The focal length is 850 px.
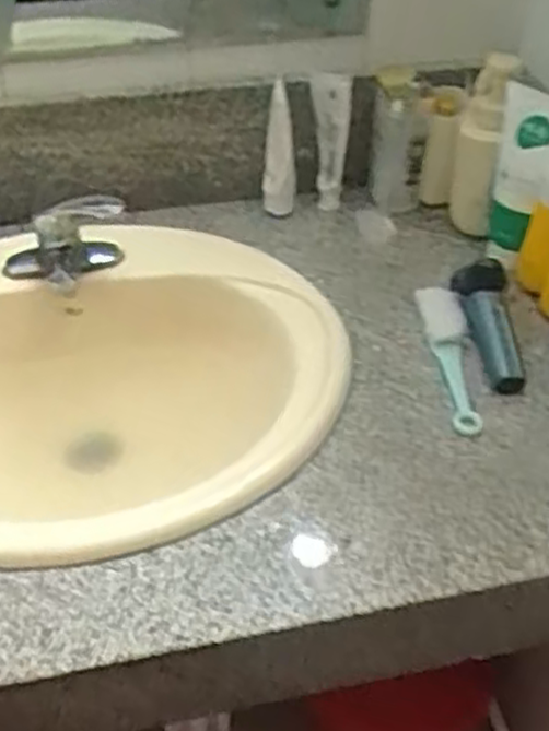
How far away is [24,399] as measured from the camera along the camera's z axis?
2.980 ft

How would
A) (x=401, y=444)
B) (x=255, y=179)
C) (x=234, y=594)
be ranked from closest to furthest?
(x=234, y=594)
(x=401, y=444)
(x=255, y=179)

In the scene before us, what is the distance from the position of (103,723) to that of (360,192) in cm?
70.0

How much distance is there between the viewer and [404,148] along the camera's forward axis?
0.982 meters

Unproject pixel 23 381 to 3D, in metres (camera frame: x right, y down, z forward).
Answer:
(-0.270, 0.018, 0.912)

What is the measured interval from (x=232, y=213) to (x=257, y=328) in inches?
8.35

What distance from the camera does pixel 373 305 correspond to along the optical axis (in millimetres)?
914

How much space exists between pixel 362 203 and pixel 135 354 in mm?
335

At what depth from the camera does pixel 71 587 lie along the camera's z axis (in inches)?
25.87

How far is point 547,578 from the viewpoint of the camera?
0.672 m

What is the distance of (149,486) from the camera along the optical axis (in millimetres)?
900

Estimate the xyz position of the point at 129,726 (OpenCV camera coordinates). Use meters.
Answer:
(-0.127, 0.316, 0.726)

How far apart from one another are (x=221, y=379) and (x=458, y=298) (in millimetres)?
265

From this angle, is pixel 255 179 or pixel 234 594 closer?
pixel 234 594

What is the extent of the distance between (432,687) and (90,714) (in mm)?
756

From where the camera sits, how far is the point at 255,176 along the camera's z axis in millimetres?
1028

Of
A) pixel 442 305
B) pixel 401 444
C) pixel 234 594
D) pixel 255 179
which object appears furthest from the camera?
pixel 255 179

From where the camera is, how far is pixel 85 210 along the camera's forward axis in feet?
2.850

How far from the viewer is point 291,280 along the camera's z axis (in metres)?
0.928

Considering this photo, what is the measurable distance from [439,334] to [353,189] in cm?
27.3

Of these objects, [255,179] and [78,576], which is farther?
[255,179]

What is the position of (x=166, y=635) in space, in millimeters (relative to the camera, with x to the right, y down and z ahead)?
(-81, 203, 626)

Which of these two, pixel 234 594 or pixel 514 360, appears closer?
pixel 234 594
